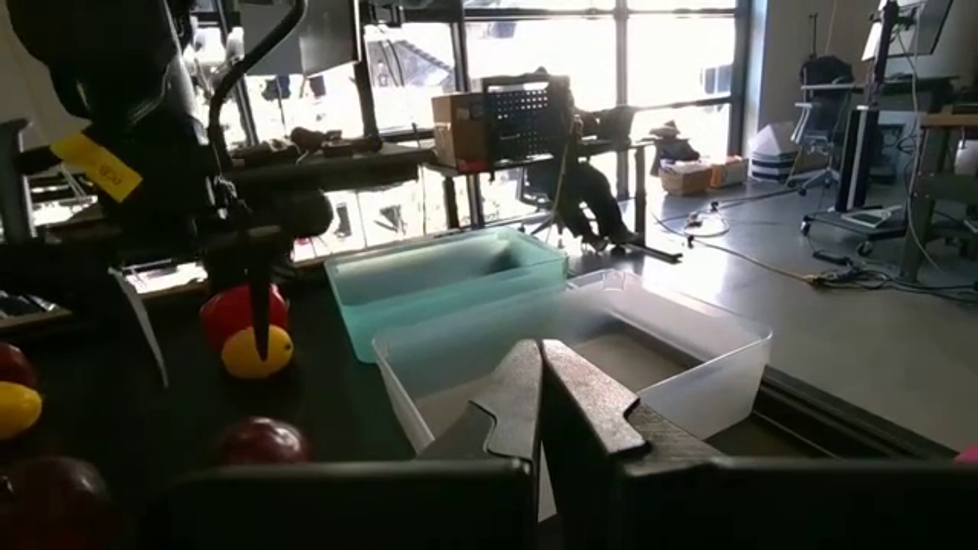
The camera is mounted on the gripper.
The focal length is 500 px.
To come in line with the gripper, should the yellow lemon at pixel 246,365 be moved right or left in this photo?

right

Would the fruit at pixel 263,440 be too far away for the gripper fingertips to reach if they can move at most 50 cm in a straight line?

no

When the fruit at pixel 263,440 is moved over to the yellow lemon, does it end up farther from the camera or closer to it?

farther

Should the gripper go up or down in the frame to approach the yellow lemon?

down

